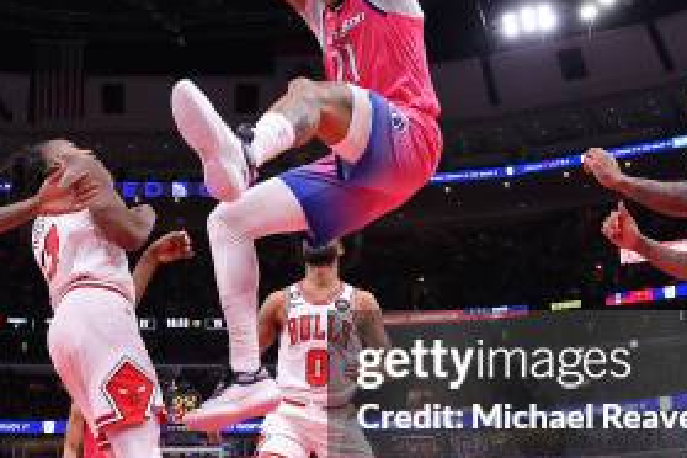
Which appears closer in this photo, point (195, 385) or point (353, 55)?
point (353, 55)

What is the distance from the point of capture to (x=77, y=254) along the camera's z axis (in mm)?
5509

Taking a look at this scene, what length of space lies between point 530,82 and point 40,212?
99.0 feet

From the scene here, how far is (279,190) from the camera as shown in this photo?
4699 mm

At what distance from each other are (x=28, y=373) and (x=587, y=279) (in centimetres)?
1574

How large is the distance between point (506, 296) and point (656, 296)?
409 cm

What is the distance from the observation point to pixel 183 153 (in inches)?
1332

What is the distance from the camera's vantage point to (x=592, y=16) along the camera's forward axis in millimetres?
32899

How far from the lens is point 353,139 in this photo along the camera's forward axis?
4.61 metres

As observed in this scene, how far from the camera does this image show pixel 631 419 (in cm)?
3031

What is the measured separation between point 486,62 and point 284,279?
837 centimetres

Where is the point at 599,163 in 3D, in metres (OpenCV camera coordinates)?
(0.90, -0.23, 4.70)

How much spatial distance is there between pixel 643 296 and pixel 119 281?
1141 inches

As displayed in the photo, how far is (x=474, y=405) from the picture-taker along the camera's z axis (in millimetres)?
26541

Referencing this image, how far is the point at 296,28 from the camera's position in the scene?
25.2 meters

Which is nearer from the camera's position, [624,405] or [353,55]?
[353,55]

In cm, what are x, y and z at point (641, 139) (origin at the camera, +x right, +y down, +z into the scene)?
(707, -216, 3185)

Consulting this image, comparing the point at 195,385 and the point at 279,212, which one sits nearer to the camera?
the point at 279,212

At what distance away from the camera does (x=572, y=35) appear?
1321 inches

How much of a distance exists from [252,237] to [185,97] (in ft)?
2.33

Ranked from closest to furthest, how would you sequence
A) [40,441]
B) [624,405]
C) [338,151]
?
[338,151] < [624,405] < [40,441]

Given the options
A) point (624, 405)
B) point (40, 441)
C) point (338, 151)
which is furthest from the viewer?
point (40, 441)

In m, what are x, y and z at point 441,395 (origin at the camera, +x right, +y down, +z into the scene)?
(2.00, 3.42, 26.92)
